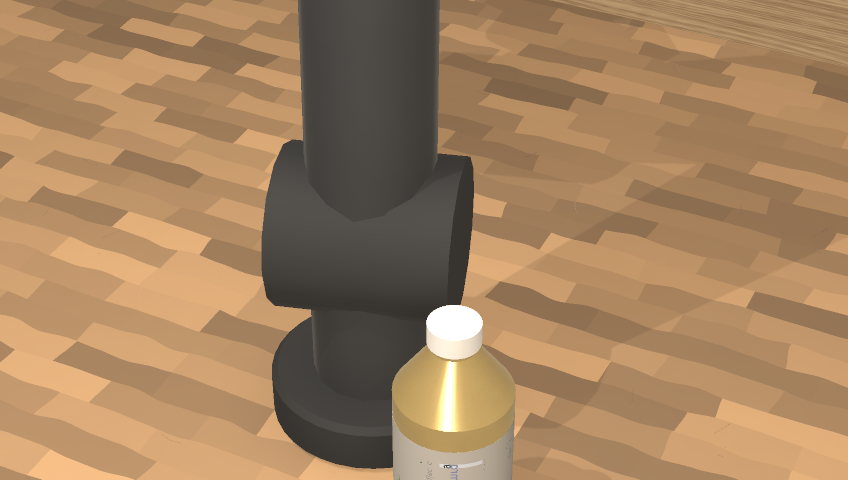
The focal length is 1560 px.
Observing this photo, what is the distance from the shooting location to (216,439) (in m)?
0.983

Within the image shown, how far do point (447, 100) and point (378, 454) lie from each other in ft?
1.454

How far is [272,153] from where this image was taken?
1249mm

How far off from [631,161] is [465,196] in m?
0.348

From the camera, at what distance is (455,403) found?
83.2cm

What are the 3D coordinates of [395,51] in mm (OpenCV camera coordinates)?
(-15, -100, 829)

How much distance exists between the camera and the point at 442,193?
0.883 metres

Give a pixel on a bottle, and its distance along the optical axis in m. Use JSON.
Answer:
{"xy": [453, 405], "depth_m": 0.832}

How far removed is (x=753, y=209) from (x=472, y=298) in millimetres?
242

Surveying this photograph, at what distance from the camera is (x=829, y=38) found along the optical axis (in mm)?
2839

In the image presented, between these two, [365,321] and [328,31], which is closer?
[328,31]

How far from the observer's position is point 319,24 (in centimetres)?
82.6

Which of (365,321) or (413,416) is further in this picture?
(365,321)

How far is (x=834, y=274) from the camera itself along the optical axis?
1119 millimetres

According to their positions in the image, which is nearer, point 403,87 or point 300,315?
point 403,87

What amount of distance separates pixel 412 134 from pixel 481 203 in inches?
13.22

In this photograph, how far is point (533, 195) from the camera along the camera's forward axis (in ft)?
3.938

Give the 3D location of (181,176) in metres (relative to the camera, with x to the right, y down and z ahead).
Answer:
(-0.190, -0.050, 1.223)
